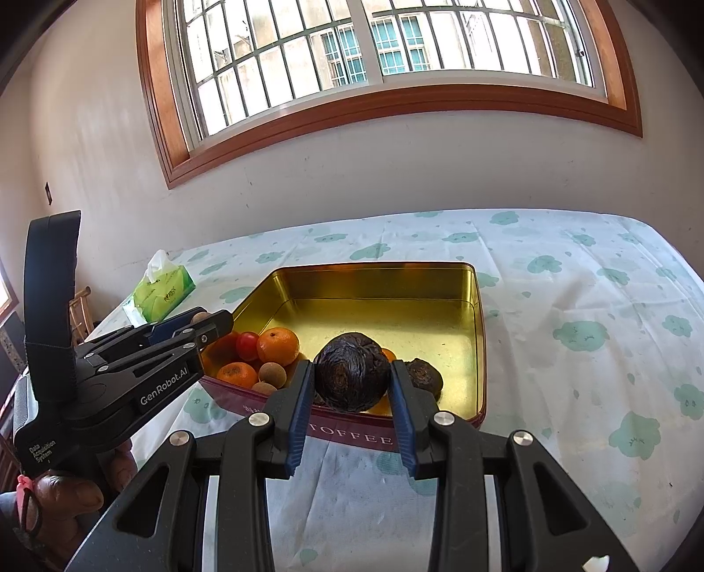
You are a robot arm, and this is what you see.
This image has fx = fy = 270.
How far is point <375, 497> from me, looking through this camera? 14.2 centimetres
Tell me the distance from the camera to point <136, 360>. 10.8 centimetres
Point <119, 251> is how far from the camera? 107.5 centimetres
